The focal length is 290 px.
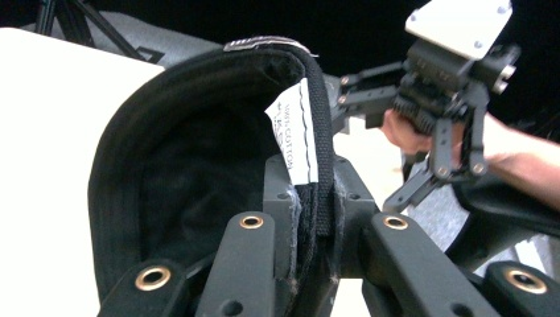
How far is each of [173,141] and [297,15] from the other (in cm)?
136.7

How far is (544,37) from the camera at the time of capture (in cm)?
116.8

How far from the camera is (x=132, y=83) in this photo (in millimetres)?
391

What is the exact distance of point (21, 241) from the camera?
24.2 centimetres

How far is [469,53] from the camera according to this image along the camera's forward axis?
182 mm

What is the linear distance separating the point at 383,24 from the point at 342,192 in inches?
57.11

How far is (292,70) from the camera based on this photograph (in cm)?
10.5

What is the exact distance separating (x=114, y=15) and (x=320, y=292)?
6.637ft

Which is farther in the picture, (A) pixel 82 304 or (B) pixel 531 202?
(B) pixel 531 202

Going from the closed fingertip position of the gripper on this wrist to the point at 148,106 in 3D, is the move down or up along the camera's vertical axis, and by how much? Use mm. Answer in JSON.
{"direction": "up", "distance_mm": 32}

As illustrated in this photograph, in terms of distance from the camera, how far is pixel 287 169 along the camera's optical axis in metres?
0.101

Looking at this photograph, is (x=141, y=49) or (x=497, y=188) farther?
(x=141, y=49)

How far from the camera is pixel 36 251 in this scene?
24.0 cm

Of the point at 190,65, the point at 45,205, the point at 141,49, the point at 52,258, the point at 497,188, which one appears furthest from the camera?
the point at 141,49

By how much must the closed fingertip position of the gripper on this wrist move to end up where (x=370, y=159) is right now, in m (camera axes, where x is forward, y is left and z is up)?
(0.265, -0.110, 0.007)

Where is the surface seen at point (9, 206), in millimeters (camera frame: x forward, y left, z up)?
(257, 244, -43)

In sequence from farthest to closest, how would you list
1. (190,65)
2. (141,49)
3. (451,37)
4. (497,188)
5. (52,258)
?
(141,49)
(497,188)
(52,258)
(451,37)
(190,65)

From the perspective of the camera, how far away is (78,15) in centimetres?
131.9

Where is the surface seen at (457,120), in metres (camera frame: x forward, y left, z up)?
(0.212, -0.132, 0.028)

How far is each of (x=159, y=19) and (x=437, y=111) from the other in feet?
5.494

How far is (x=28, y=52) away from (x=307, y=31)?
3.985ft

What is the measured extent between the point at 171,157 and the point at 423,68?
0.192 meters

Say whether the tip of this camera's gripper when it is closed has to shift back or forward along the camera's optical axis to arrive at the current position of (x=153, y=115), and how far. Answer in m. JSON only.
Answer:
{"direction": "forward", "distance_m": 0.022}

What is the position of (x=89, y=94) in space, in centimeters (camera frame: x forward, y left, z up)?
(36.3, 24.4, 8.2)

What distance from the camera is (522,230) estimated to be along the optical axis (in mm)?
385

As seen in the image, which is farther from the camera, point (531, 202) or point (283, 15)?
point (283, 15)

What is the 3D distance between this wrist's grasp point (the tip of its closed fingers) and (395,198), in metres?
0.101
